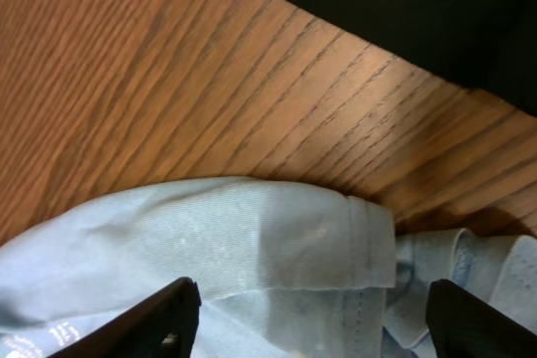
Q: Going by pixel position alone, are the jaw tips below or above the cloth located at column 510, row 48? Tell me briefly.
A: In the shot, the jaw tips are below the cloth located at column 510, row 48.
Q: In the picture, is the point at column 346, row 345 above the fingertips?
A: No.
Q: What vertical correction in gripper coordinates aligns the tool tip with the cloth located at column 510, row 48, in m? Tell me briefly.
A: The gripper should go 0.066 meters up.
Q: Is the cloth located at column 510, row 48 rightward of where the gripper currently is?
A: yes
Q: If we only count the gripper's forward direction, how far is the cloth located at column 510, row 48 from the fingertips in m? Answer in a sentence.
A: The approach depth from the fingertips to the cloth located at column 510, row 48 is about 0.038 meters.
